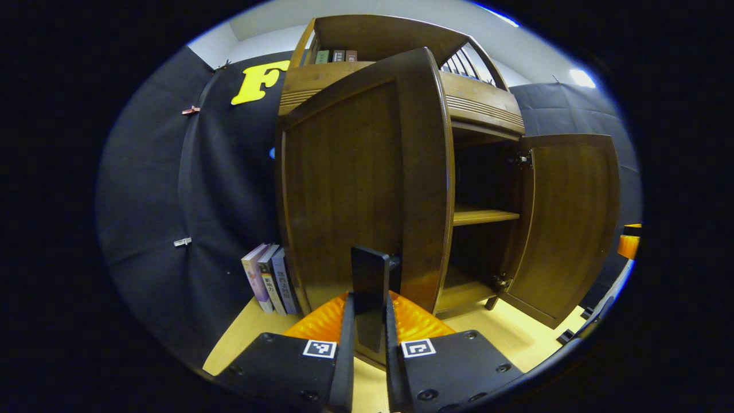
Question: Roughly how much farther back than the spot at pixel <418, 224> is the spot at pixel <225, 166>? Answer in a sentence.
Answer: The depth gap between the spot at pixel <418, 224> and the farther spot at pixel <225, 166> is 47.9 cm.

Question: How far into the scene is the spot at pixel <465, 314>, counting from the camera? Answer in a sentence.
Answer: From the lens, the spot at pixel <465, 314> is about 43.7 cm away.

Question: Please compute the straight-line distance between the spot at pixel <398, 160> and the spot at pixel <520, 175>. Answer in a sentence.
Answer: Between the spot at pixel <398, 160> and the spot at pixel <520, 175>, the distance is 39.6 cm.

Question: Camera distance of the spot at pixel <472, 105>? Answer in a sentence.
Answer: The spot at pixel <472, 105> sits 27.8 cm from the camera.

